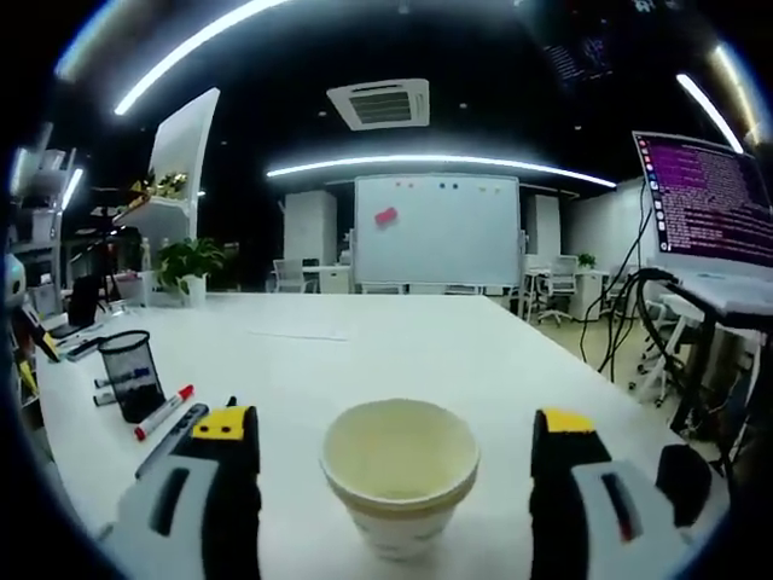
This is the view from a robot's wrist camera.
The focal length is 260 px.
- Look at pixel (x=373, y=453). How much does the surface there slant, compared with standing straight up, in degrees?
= 77
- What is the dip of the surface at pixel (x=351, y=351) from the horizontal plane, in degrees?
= 0
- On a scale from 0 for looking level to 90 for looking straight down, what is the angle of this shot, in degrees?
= 8
